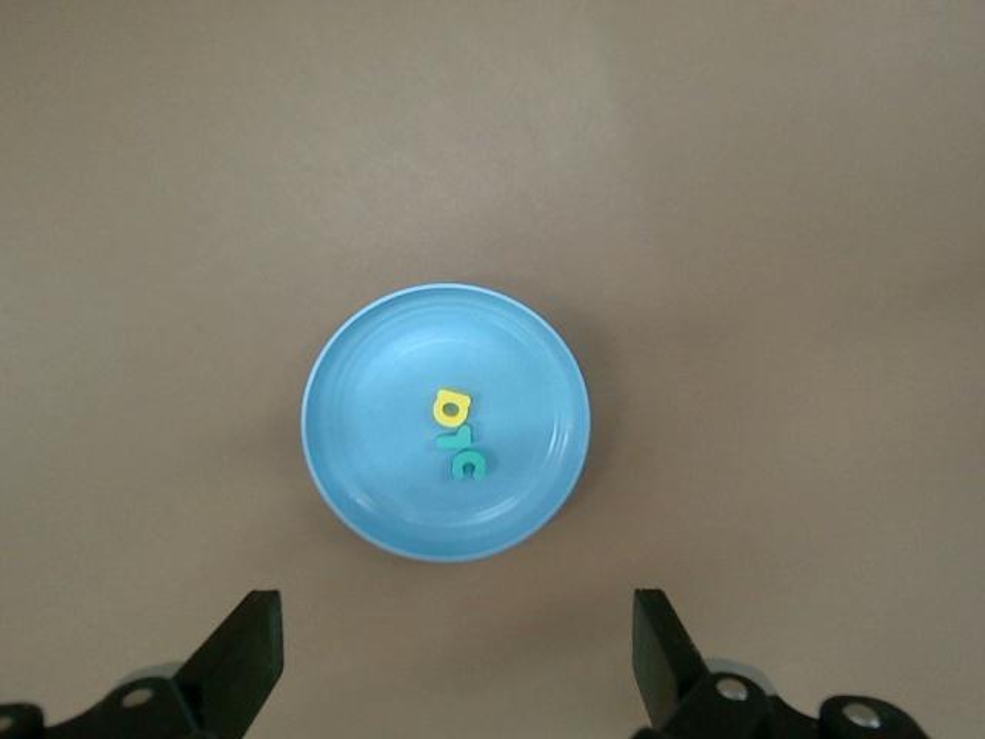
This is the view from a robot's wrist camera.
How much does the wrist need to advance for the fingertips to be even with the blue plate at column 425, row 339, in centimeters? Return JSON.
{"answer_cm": 25.9}

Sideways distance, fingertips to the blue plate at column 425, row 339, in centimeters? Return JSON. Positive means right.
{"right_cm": -4.0}

